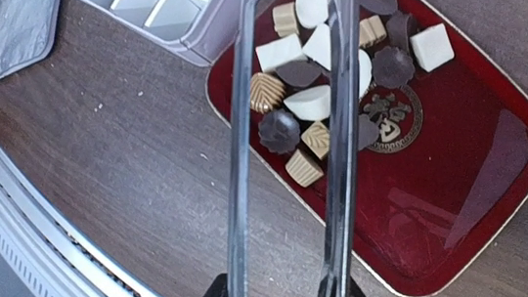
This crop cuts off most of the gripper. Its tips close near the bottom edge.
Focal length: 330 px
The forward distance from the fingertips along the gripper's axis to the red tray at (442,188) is 114 millimeters.
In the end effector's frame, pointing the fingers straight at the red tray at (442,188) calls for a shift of 117 millimeters to the right and 52 millimeters down.
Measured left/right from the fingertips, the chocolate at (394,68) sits 77 millimeters to the right.
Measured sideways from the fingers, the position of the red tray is 117 millimeters to the right.
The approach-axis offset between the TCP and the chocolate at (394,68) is 148 millimeters.
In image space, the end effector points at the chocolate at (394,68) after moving up.
